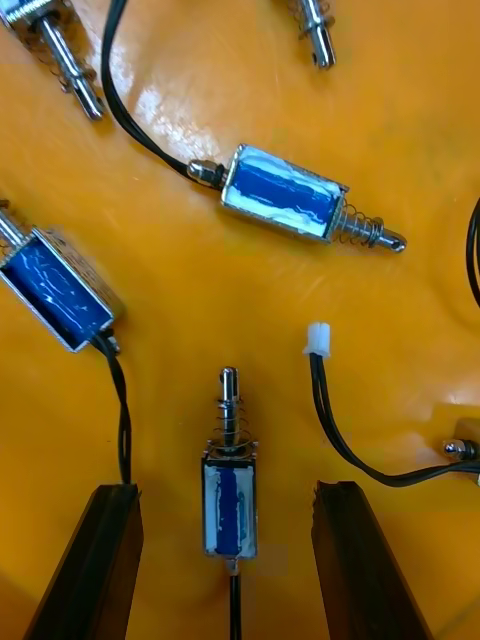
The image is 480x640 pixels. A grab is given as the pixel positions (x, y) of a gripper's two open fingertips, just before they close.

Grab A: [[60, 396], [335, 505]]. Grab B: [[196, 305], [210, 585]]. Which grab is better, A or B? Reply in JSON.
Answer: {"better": "B", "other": "blocked"}

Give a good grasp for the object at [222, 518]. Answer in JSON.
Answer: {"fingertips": [[164, 454], [290, 451]]}

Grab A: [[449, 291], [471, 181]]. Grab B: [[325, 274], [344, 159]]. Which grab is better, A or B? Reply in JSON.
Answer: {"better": "B", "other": "misses"}

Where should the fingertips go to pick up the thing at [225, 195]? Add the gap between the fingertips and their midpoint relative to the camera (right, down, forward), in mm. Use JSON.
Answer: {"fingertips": [[272, 276], [324, 141]], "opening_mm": 39, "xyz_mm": [18, -27, 107]}

